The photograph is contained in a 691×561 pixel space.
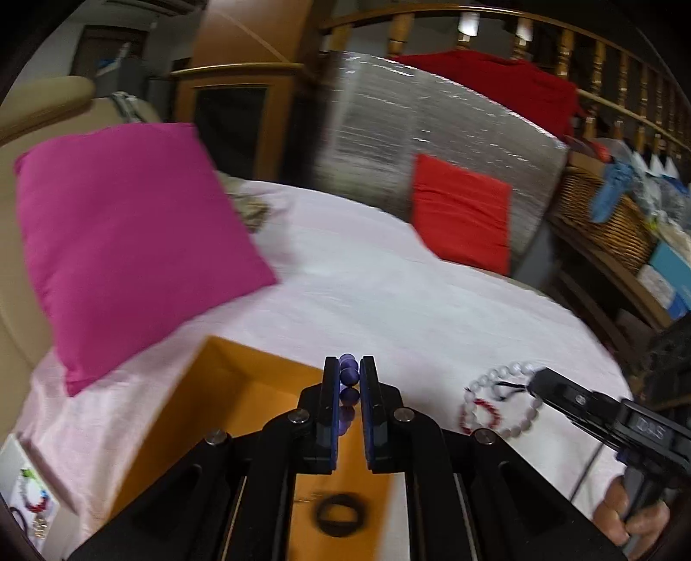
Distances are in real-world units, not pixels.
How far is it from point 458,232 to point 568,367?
546 mm

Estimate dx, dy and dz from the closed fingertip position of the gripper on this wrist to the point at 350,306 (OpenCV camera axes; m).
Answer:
(0.010, -0.018, 0.310)

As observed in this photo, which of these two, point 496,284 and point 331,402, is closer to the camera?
point 331,402

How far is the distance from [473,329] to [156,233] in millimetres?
532

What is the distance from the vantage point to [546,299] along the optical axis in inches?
27.12

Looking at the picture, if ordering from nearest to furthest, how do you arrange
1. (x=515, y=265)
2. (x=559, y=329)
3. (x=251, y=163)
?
1. (x=559, y=329)
2. (x=251, y=163)
3. (x=515, y=265)

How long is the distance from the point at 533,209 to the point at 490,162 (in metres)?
0.290

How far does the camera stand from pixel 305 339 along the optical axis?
1.162 ft

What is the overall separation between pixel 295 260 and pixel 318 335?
0.229 m

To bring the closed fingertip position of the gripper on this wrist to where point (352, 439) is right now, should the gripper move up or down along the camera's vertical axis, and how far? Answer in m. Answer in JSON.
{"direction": "down", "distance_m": 0.112}

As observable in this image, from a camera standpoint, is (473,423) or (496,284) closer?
(473,423)

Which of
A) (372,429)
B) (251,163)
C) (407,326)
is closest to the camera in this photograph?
(372,429)

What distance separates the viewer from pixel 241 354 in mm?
247

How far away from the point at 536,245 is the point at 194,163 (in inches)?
53.02

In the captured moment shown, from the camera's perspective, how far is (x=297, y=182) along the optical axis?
3.151ft

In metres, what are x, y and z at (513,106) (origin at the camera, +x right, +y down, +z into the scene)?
(0.652, -0.735, 0.670)

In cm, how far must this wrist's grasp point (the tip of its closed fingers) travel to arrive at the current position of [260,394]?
17.7

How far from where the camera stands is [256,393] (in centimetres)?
26.4

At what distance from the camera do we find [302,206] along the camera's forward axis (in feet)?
1.888

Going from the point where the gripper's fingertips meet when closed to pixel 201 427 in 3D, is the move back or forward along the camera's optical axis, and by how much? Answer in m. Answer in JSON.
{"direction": "forward", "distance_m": 0.082}

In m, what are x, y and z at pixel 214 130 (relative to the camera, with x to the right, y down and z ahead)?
(-0.428, -0.544, 0.670)

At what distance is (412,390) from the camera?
0.319 meters

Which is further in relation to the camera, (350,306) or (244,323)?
(350,306)

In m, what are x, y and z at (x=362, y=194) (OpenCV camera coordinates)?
(0.071, -0.401, 0.994)

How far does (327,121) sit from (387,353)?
2.849ft

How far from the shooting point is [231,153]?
2.364ft

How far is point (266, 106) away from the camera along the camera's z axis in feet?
2.032
